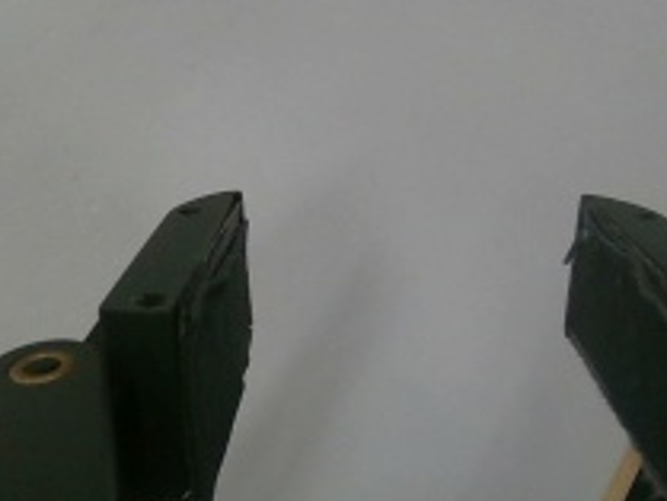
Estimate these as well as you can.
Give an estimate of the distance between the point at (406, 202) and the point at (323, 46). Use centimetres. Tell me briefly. It's about 5.0cm.
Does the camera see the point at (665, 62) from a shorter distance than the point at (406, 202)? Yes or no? no
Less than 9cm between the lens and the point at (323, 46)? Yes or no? no
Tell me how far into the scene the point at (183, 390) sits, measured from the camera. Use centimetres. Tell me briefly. Its depth is about 7.9cm.
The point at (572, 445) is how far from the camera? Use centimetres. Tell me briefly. That's 16.2cm.
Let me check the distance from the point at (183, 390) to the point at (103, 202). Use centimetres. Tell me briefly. Approximately 9.8cm.
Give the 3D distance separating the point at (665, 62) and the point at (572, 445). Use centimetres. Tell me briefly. Roughly 12.1cm in a straight line.
